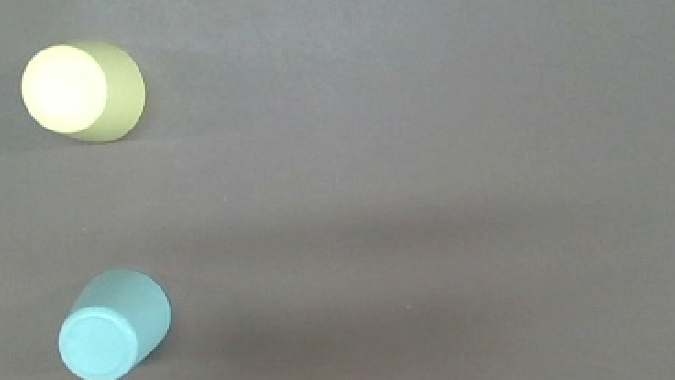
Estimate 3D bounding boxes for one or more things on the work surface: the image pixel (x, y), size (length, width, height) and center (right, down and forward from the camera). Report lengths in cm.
- yellow cylinder: [94, 92], [6.7, 6.5, 8.3], [-17.4, -6.7, 50.2] cm

